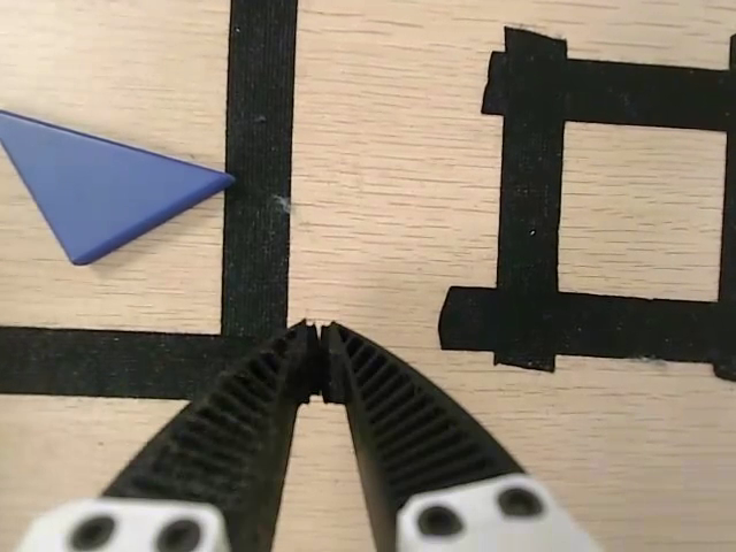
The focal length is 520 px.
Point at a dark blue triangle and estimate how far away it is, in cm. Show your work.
Pixel: (105, 190)
Opposite edges: (83, 264), (118, 142)
Span in pixels = √((118 − 83)² + (264 − 142)²) = 127 px
True span ≈ 3.3 cm
Distance = focal length × true span ÷ span in pixels = 520 × 3.3 ÷ 127 = 13.5 cm
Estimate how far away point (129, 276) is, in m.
0.146
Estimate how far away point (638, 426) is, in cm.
15.6
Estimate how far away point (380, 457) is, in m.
0.090
